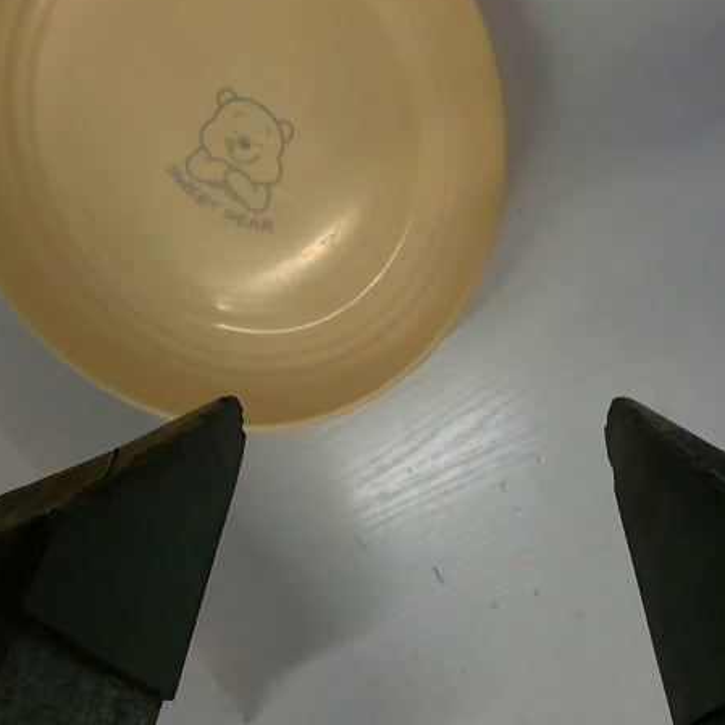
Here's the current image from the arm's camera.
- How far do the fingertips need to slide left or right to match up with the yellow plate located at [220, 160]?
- Left: 3.0 in.
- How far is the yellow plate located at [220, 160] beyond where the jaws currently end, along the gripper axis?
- 4.4 in.
